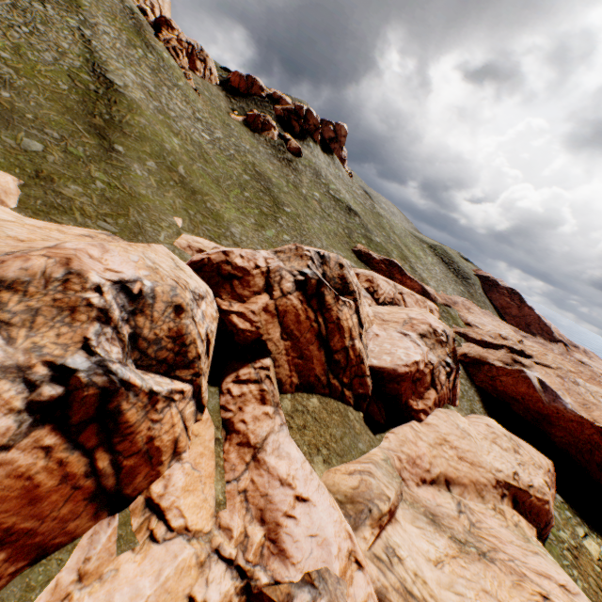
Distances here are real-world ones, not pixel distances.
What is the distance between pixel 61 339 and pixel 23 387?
168cm

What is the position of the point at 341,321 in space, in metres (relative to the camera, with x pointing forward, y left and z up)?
(23.86, -3.24, -1.60)

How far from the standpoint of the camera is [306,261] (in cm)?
2420

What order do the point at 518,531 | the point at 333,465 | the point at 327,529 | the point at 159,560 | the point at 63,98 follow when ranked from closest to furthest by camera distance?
the point at 159,560 → the point at 327,529 → the point at 333,465 → the point at 518,531 → the point at 63,98

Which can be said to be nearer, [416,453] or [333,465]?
[333,465]

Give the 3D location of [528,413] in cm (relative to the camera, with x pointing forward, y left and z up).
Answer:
(3997, -3016, -1493)

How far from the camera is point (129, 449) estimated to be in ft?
37.6

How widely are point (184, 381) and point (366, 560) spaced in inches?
473

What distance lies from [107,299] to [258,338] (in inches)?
386

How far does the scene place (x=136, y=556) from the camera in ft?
36.8

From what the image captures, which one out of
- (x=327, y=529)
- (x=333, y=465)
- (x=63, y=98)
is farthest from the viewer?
(x=63, y=98)

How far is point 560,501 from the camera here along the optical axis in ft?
105

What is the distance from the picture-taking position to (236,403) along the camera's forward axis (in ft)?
57.7

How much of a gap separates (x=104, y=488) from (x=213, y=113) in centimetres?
5354

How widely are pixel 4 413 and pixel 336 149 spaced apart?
256ft

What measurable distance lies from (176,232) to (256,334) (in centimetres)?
1222

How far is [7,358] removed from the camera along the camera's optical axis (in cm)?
886

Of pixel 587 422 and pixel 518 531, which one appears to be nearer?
pixel 518 531

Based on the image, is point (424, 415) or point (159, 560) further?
point (424, 415)

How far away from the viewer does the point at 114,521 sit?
1160 cm

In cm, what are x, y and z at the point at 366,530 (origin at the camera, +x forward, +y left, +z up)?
(1520, -330, -1156)

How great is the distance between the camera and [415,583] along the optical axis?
14.6 metres

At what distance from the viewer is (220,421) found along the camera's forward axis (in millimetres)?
16891
